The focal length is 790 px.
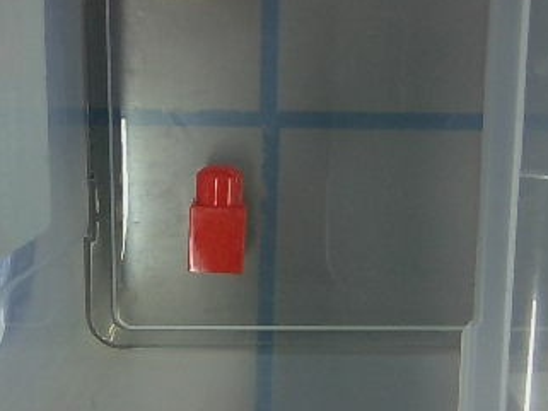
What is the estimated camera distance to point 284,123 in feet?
1.50

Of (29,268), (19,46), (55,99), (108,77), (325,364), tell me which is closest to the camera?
(19,46)

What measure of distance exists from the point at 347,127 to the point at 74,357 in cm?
20.9

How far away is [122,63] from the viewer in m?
0.45

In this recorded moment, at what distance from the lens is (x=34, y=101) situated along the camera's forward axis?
14.25 inches

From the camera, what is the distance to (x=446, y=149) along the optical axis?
0.47 m

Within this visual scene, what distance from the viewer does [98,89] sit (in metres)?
0.45

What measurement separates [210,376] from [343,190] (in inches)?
5.44

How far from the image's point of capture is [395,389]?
19.33 inches

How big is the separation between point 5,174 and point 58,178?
0.08 metres

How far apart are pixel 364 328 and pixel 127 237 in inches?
5.97

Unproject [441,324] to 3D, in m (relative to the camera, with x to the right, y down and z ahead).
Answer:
(0.099, 0.071, 0.485)

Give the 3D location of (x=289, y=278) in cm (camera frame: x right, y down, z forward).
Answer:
(0.9, 4.4, 47.5)

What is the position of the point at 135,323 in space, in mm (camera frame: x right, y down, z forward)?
(-83, 71, 473)

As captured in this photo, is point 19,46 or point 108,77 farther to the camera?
point 108,77

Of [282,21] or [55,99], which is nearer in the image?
[55,99]

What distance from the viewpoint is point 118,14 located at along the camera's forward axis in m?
0.44

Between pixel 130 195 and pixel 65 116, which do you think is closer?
pixel 65 116

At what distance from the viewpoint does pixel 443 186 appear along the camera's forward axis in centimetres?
47.1

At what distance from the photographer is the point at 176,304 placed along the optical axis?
47.3cm

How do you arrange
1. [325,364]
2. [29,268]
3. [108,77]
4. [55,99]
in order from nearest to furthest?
[29,268] → [55,99] → [108,77] → [325,364]

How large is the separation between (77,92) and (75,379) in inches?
6.77

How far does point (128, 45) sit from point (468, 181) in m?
0.21
